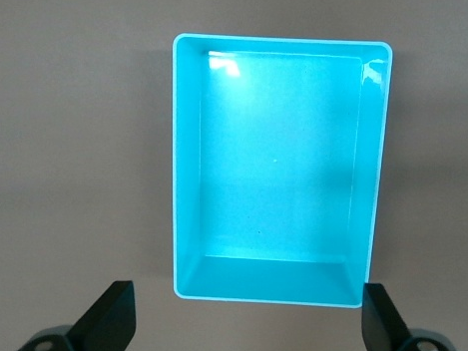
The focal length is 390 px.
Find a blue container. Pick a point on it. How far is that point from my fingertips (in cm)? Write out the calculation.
Where the fingertips would meet: at (248, 304), depth ≈ 16.4 cm
Blue container: at (279, 117), depth ≈ 53.7 cm
Forward = object depth - fingertip depth = 53.7 - 16.4 = 37.3 cm
Right of the fingertips ≈ 2.0 cm
Down from the fingertips ≈ -12.0 cm
Distance = √(forward² + right² + down²) = √(37.3² + 2.0² + (-12.0)²) = 39.2 cm
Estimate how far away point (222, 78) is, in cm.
52.8
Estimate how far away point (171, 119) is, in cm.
53.9
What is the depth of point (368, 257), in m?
0.466
